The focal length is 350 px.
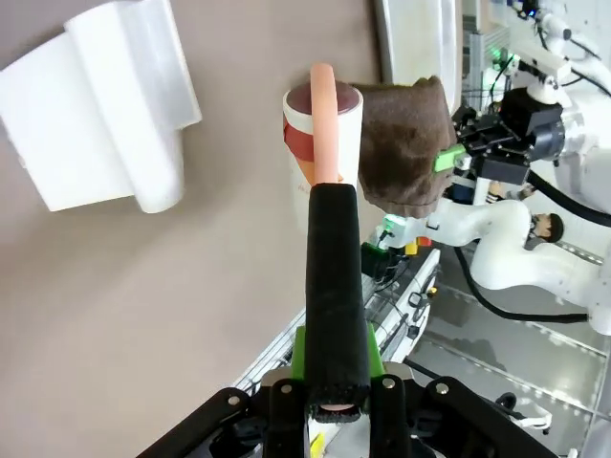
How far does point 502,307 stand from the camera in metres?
3.027

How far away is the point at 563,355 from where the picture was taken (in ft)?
8.098

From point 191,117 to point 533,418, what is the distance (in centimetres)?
171.4

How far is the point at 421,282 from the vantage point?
119.2cm

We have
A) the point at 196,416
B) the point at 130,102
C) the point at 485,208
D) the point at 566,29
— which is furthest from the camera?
the point at 566,29

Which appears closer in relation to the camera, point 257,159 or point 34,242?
point 34,242

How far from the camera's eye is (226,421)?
0.282ft

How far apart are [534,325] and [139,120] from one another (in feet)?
11.999

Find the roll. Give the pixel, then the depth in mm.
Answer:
(153, 143), 153 mm

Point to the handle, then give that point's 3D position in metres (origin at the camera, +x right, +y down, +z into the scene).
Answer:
(335, 277), at (0.010, 0.016, 0.112)

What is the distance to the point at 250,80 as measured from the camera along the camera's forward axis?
0.299m

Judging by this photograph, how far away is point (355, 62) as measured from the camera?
0.409 meters

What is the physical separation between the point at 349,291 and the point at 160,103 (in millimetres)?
160

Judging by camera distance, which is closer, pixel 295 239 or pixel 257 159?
pixel 257 159

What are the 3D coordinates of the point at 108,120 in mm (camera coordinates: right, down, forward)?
(-90, -50, 136)

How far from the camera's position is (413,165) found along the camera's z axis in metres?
0.342

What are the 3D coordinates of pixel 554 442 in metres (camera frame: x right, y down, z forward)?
(2.114, 1.796, 1.972)

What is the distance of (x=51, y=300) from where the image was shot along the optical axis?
0.694 feet

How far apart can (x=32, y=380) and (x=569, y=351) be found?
3.707m
